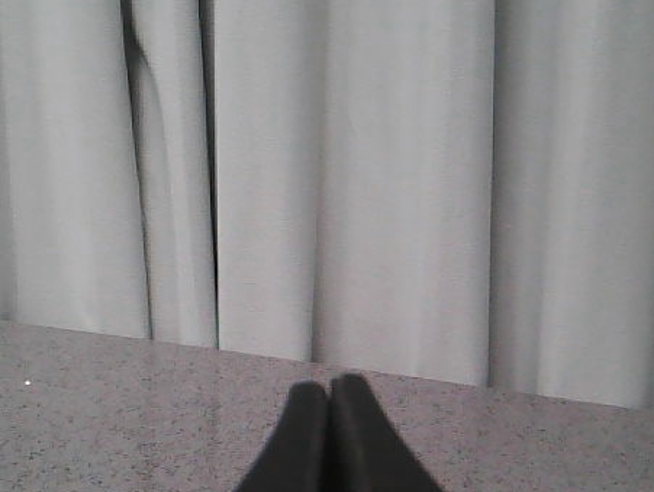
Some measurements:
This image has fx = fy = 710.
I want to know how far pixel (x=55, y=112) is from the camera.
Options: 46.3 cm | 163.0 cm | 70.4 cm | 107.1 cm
70.4 cm
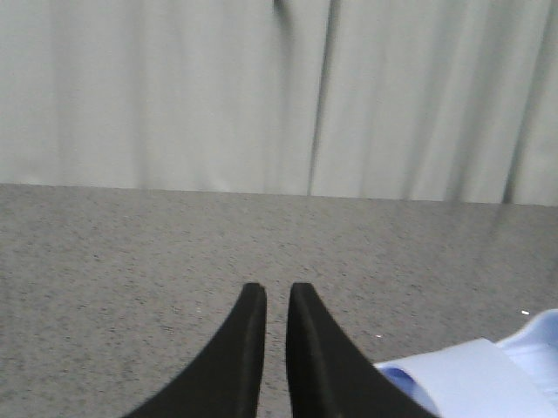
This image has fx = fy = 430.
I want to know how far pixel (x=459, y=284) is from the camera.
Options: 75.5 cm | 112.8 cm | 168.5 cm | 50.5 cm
50.5 cm
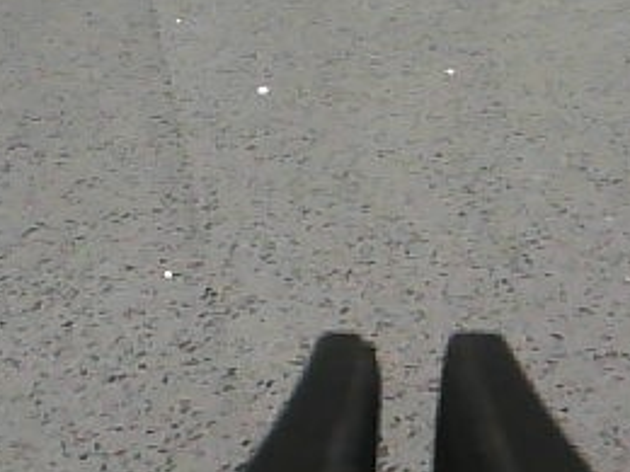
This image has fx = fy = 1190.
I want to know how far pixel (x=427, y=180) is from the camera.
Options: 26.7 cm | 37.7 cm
37.7 cm
